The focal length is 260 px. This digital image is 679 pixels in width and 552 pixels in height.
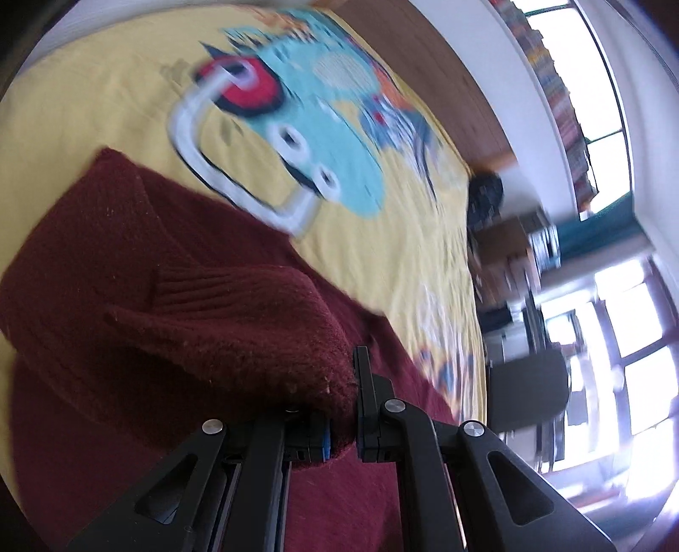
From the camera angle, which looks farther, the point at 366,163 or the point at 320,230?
the point at 366,163

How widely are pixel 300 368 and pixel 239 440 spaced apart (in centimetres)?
3.0

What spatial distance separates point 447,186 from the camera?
1.108 meters

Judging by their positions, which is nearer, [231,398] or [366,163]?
[231,398]

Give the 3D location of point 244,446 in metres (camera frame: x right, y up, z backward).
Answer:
(-0.027, -0.045, -0.059)

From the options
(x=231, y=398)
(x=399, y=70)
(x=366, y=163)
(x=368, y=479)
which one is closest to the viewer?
(x=231, y=398)

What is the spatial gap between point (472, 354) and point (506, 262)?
4.223 feet

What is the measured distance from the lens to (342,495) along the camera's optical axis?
0.729 ft

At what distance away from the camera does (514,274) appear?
167.8 centimetres

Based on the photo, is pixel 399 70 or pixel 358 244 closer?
pixel 358 244

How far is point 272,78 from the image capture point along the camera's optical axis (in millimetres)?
360

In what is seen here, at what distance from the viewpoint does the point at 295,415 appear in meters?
0.071

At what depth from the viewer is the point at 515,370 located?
1.155 meters

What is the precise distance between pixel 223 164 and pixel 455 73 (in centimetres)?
160.9

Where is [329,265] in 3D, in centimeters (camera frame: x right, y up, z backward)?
(-1.6, 2.4, -32.9)

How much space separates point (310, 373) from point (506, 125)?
192.3cm

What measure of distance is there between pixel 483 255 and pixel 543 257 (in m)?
0.602

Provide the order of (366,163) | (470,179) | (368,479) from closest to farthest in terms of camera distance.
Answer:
1. (368,479)
2. (366,163)
3. (470,179)

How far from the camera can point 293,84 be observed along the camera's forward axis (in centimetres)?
40.9

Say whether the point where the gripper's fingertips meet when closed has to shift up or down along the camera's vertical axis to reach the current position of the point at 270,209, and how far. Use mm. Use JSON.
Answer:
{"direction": "up", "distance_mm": 120}

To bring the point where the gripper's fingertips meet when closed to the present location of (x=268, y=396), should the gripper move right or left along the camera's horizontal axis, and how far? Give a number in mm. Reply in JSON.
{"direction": "left", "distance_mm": 24}

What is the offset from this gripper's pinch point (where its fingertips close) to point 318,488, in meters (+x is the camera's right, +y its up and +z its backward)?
(-0.025, -0.175, -0.075)

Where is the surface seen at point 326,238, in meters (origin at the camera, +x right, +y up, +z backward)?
(-0.022, 0.060, -0.342)

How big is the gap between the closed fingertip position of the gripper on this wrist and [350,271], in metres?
0.233

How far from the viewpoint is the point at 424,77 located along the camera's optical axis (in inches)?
44.76

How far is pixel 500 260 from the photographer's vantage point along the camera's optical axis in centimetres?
169.0

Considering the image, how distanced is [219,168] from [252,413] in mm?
253
